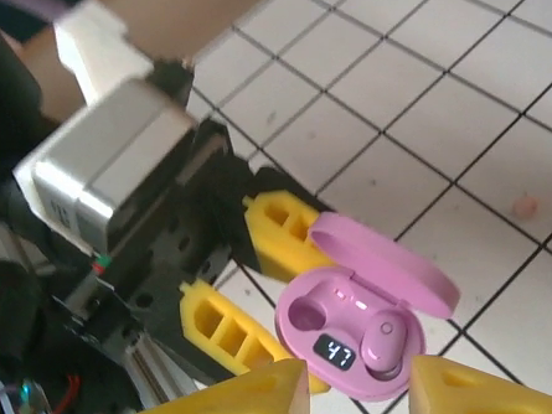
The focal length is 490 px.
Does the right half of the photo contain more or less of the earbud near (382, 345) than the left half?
more
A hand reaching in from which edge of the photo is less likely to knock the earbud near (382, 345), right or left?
left
